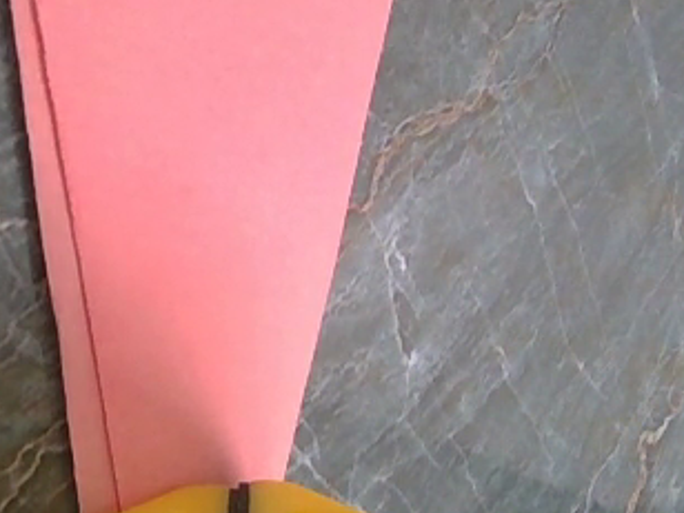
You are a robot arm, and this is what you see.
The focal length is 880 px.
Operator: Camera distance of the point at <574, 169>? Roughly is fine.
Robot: ~146 millimeters
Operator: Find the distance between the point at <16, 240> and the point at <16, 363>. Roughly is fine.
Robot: ~11 millimeters
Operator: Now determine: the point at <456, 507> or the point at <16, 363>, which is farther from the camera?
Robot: The point at <456, 507>
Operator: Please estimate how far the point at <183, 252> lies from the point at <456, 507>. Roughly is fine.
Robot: ~68 millimeters
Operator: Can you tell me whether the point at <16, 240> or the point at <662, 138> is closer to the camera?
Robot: The point at <16, 240>
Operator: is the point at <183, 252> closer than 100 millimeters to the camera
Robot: Yes
